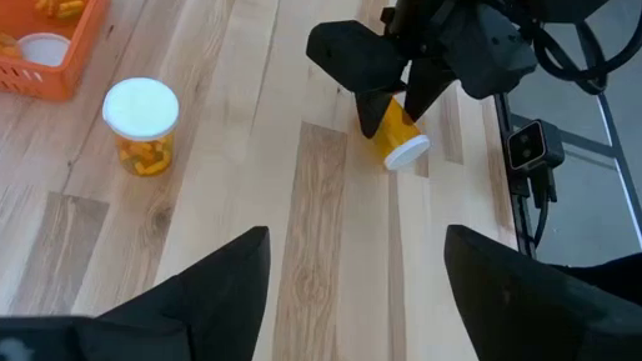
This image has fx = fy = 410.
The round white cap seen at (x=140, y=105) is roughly 44mm across.
